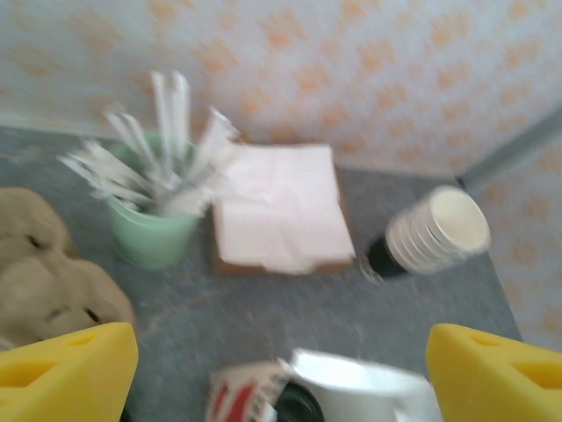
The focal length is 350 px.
Q: how far are the fingertips from the pale green container at 153,242?
=> 31.9 centimeters.
